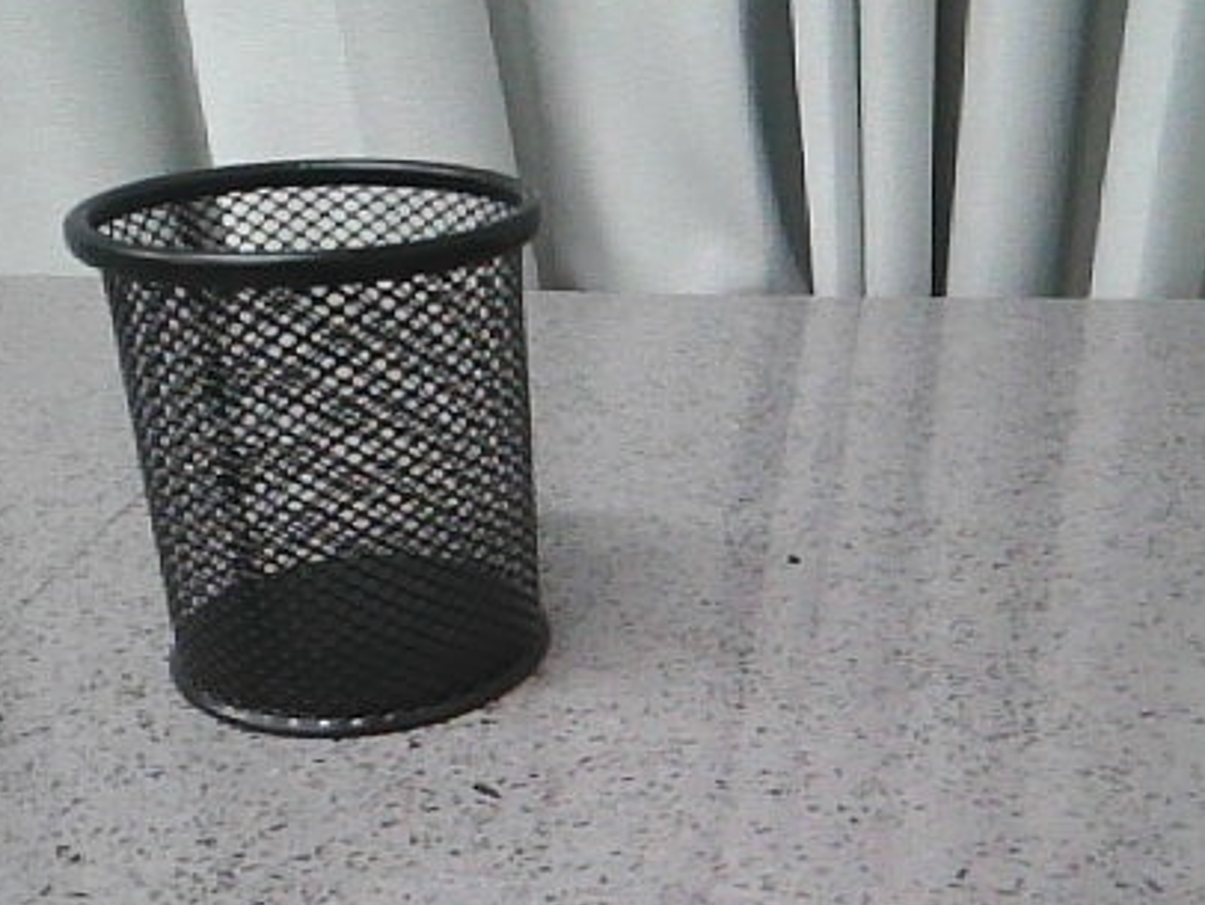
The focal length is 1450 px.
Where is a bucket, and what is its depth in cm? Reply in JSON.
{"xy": [319, 446], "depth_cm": 26.5}
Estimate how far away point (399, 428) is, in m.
0.268
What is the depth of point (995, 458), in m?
0.428
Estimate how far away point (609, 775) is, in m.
0.279
